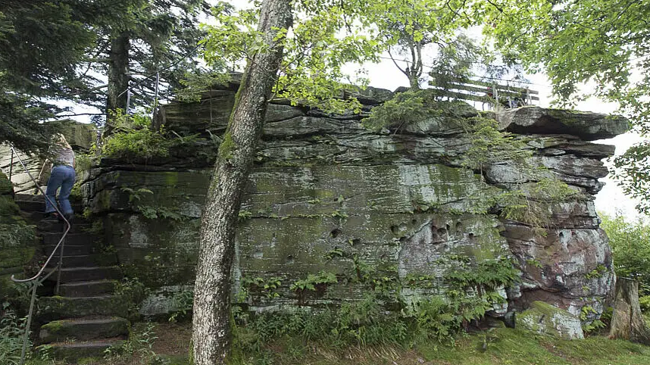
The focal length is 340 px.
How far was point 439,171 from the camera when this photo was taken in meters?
8.20

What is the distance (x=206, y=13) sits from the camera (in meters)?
12.0

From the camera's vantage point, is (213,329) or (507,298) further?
(507,298)

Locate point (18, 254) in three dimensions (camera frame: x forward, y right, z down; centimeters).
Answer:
(554, -502, 119)

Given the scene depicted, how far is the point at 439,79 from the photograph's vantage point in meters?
7.92

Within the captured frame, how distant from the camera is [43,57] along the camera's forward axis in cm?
515

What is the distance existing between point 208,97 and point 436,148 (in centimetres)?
563

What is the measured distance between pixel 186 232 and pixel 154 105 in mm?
3054

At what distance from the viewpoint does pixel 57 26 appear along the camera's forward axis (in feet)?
15.5

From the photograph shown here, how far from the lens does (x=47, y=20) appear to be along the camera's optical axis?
4738mm

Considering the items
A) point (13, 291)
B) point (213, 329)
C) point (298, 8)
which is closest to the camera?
point (213, 329)

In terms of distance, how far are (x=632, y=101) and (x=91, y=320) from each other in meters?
14.2

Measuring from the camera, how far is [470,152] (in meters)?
8.59

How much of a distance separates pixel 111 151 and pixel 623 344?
12095 millimetres

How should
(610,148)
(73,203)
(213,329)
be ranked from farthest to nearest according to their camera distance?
(610,148)
(73,203)
(213,329)

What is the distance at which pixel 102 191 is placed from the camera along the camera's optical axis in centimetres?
696

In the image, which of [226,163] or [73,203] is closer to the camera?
[226,163]

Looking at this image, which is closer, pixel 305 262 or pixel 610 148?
pixel 305 262

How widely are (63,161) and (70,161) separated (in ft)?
1.73

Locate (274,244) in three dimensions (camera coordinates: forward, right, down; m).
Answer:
(6.95, -1.03, 1.29)

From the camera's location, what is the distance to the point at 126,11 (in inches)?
212

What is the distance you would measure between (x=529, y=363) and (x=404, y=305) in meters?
2.44

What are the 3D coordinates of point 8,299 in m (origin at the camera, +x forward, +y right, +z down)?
(5.04, -4.73, 1.75)
